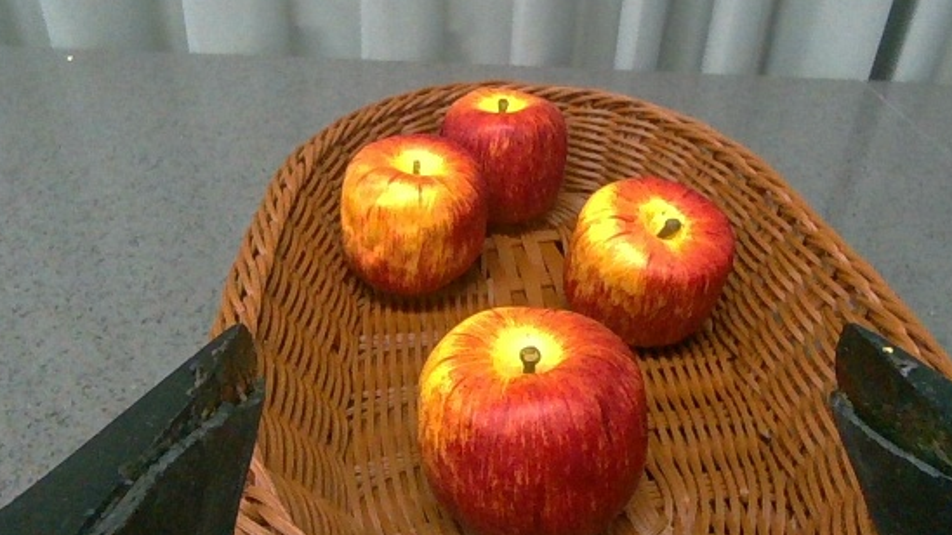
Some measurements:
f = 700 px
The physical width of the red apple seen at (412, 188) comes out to 6.4 centimeters.
